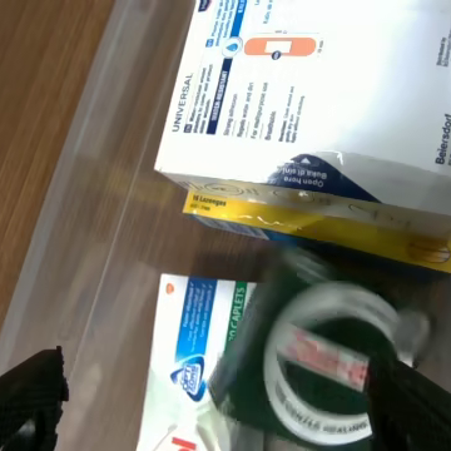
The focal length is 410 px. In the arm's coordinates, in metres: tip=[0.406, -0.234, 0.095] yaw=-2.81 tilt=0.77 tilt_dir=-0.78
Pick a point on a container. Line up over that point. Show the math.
Container: pixel (114, 237)
Where the gripper would land: (272, 353)
Offset right in the picture: about -0.107 m
Offset up in the picture: about 0.056 m
Picture right, in the arm's axes = (cos(yaw), sin(yaw)) = (cos(-2.81), sin(-2.81)) = (-0.946, -0.326)
Picture up, in the arm's axes = (-sin(yaw), cos(yaw)) = (0.326, -0.946)
Move = offset right * picture right + offset up * picture up = -0.107 * (-0.946, -0.326) + 0.056 * (0.326, -0.946) = (0.119, -0.018) m
Target = tip + move = (0.406, -0.234) + (0.119, -0.018) = (0.525, -0.252) m
Length of the move = sqrt(0.119^2 + (-0.018)^2) = 0.120 m
Lined up to begin with (within 0.02 m)? 0.120 >= 0.02, so no
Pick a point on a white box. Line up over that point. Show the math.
White box: pixel (343, 107)
Where the gripper would land: (272, 353)
Offset right in the picture: about 0.031 m
Offset up in the picture: about 0.074 m
Picture right, in the arm's axes = (cos(yaw), sin(yaw)) = (cos(-2.81), sin(-2.81)) = (-0.946, -0.326)
Picture up, in the arm's axes = (-sin(yaw), cos(yaw)) = (0.326, -0.946)
Move = offset right * picture right + offset up * picture up = 0.031 * (-0.946, -0.326) + 0.074 * (0.326, -0.946) = (-0.005, -0.080) m
Target = tip + move = (0.406, -0.234) + (-0.005, -0.080) = (0.401, -0.314) m
Length of the move = sqrt((-0.005)^2 + (-0.080)^2) = 0.080 m
Lined up to begin with (within 0.02 m)? 0.080 >= 0.02, so no
